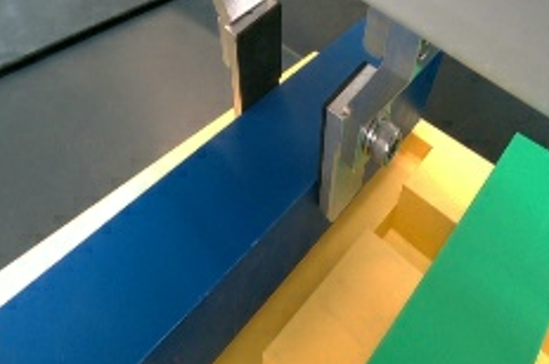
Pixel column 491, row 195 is 3 inches above the tabletop.
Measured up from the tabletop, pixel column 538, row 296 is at 3 inches.
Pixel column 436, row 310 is 3 inches above the tabletop.
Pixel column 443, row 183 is 2 inches above the tabletop.
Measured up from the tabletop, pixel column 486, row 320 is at 3 inches.
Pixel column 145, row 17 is 0 inches above the tabletop.
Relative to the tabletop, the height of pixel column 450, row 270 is 3 inches.
